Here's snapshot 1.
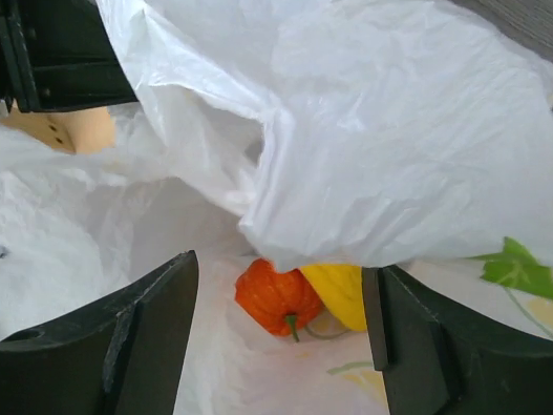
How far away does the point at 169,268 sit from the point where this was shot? Depth: 123 mm.
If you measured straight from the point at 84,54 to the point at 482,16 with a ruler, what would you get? About 353 mm.
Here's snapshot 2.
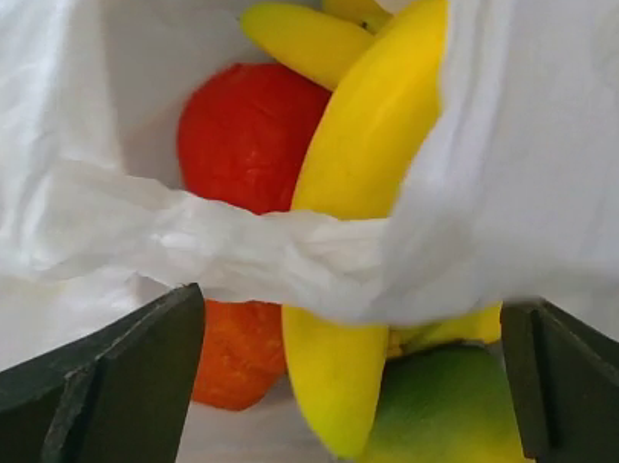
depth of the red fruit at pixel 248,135 I'd say 242 mm.
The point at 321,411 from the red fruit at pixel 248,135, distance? About 113 mm.
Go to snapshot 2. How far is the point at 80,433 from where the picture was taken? The camera is 91 mm from the point at 80,433.
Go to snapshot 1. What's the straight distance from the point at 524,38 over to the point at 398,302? Estimated: 366 mm.
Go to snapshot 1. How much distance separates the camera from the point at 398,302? Depth: 108 mm.
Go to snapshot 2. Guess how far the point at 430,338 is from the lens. 232 mm or so.
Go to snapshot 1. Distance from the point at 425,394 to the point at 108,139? Best guess: 520 mm.
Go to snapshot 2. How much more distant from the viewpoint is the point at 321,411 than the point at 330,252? By about 56 mm.
